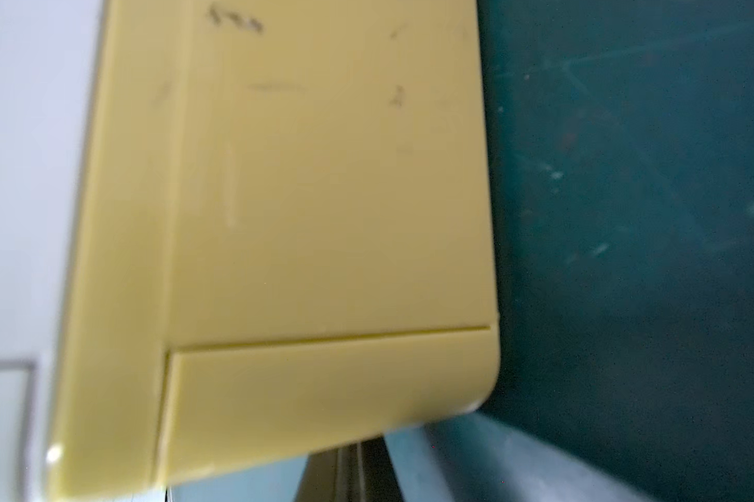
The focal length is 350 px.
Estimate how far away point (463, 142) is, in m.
0.072
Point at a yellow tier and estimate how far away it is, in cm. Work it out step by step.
Position in the image: (316, 159)
Opposite edges: (78, 212), (490, 212)
Span in the image = 490 - 78 = 412 px
True span ~ 7.0 cm
Depth = focal length * true span / span in the image = 350 * 7.0 / 412 = 5.9 cm
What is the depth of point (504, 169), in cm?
7.9
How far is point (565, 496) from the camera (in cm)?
6.3
